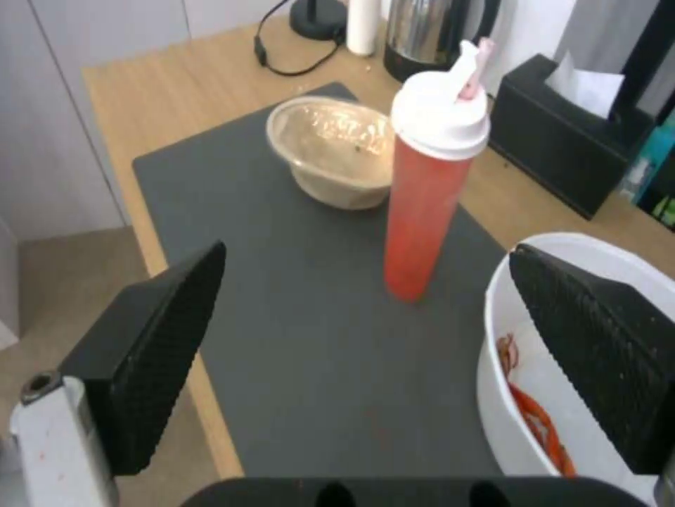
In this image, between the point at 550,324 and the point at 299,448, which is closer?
the point at 550,324

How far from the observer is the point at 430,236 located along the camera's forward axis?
0.356 m

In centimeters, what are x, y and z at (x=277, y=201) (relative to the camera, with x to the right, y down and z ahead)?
(-9.0, -5.7, 49.8)

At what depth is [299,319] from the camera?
39.9cm

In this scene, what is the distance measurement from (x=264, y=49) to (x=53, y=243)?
50.18 inches

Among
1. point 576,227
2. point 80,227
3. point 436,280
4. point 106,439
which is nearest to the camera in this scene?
point 106,439

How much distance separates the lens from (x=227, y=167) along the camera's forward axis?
1.722ft

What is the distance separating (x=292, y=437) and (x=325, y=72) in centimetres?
55.9

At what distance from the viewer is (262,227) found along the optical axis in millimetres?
469

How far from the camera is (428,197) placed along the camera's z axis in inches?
12.70

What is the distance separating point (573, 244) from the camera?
0.368 m

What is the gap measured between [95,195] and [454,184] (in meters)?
1.497

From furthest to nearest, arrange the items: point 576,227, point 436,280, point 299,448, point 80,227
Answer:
point 80,227 > point 576,227 > point 436,280 > point 299,448

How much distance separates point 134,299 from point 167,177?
1.550 feet

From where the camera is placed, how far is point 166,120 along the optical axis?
0.578m

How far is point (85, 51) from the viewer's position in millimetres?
1058

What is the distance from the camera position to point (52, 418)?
0.062m

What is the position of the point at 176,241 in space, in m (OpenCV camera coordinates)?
(-0.212, -0.011, 0.443)

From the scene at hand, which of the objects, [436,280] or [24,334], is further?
[24,334]

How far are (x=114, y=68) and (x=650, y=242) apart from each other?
956 millimetres

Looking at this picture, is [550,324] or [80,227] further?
[80,227]

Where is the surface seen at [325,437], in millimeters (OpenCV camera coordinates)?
(-13, 135, 333)

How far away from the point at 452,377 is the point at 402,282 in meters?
0.097
